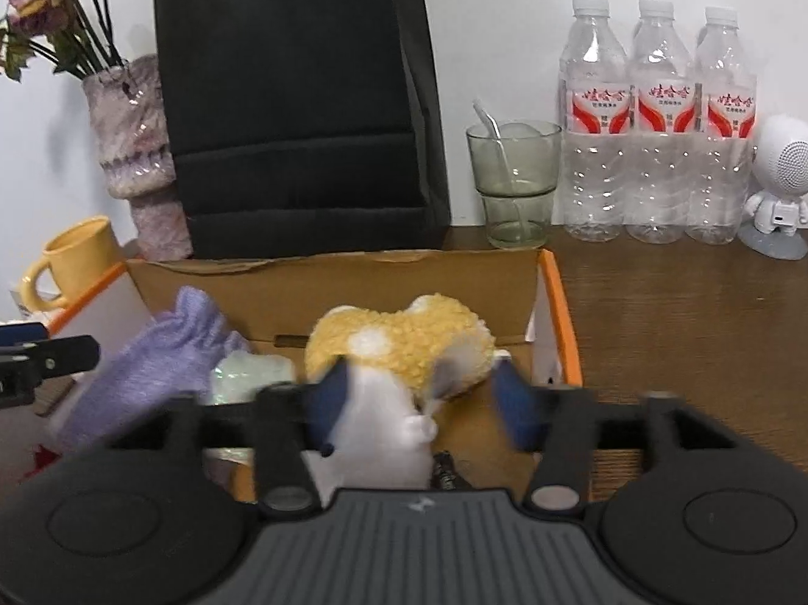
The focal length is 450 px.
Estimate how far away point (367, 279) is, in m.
0.286
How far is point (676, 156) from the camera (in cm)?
35.5
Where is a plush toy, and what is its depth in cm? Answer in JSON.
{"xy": [407, 342], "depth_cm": 22.7}
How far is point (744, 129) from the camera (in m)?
0.321
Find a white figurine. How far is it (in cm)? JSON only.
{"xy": [786, 160], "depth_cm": 30.9}
